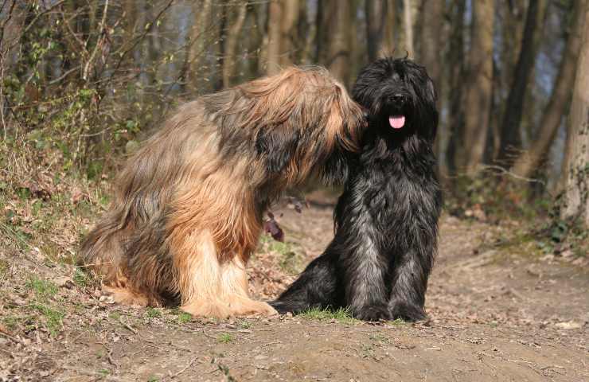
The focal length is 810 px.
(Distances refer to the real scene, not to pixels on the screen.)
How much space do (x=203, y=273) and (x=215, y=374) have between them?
1.00m

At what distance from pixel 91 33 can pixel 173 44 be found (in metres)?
1.12

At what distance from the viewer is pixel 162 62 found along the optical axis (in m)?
7.83

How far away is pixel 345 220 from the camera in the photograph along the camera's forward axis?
570cm

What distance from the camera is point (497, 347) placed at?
17.1 feet

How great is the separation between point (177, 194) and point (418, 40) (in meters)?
15.0

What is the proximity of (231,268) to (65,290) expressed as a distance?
3.55 ft

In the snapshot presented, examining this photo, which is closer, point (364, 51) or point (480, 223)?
point (480, 223)

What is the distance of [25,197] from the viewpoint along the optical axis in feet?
21.6

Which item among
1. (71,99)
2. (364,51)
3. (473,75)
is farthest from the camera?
(364,51)

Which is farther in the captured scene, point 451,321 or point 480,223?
point 480,223

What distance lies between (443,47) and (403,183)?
60.2 feet

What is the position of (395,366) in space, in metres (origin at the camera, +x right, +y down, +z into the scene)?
(0.57, 0.99, 4.57)

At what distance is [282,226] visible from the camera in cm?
1123

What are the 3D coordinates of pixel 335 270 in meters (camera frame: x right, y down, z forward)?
(0.30, 0.59, 6.04)

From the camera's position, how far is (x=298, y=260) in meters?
9.00

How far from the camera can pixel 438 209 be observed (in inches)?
226

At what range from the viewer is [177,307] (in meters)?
5.46

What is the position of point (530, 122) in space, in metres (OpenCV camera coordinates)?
(7.11, -2.05, 24.47)

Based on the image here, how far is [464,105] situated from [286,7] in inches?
212

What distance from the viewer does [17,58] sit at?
7.49 meters

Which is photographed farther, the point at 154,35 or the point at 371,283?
the point at 154,35

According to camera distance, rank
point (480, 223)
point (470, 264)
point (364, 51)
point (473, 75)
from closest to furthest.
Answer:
point (470, 264), point (480, 223), point (473, 75), point (364, 51)
